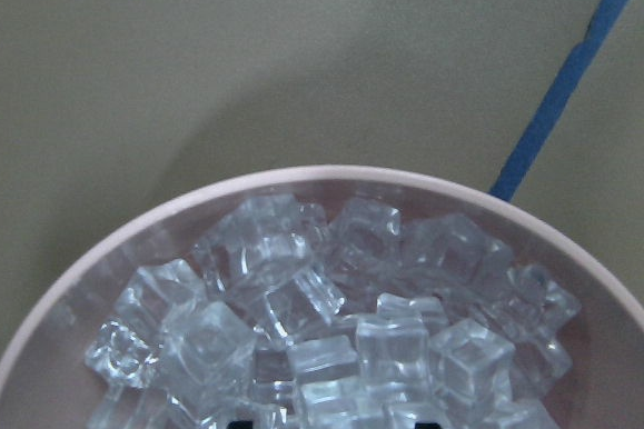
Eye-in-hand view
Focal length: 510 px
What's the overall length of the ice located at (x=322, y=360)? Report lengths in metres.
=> approximately 0.022 m
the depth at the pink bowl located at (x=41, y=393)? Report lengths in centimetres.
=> approximately 16.0 cm
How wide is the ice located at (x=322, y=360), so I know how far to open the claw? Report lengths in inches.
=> approximately 0.5 in
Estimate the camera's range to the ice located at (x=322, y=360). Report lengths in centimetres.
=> approximately 17.0 cm
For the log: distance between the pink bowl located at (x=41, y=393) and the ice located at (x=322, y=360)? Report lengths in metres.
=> approximately 0.089 m
